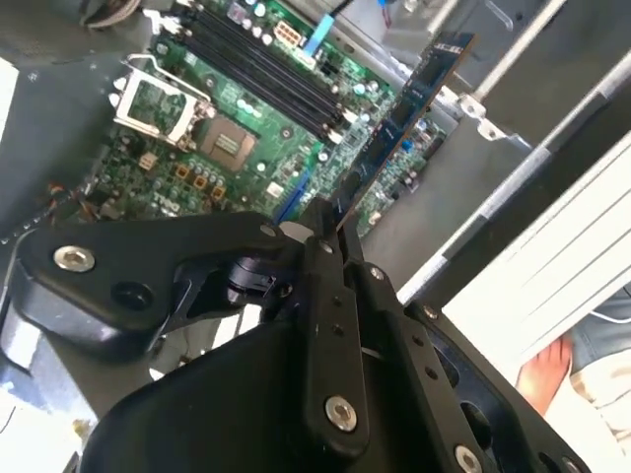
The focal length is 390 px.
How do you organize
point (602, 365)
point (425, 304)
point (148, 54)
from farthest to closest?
point (602, 365) → point (148, 54) → point (425, 304)

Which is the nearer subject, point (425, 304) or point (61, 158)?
point (425, 304)

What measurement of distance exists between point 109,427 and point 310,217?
10.3 centimetres

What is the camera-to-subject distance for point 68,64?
0.743ft

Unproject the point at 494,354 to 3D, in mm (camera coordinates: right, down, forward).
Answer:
(231, 152, 498)

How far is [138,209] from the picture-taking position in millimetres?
381

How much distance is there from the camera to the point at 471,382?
9.5cm

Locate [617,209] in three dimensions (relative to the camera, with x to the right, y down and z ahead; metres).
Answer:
(0.309, -0.027, 0.393)

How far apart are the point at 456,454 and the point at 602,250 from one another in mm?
459

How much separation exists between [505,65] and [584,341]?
863 millimetres

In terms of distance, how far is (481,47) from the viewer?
31.9 cm

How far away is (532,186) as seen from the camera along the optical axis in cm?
20.2

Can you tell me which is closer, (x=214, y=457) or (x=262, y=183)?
(x=214, y=457)

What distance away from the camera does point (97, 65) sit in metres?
0.260

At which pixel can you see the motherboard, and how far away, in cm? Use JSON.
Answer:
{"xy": [246, 182], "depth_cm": 36.7}

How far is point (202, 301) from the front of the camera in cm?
9.9

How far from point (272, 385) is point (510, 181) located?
18.3cm

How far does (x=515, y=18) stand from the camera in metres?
0.306
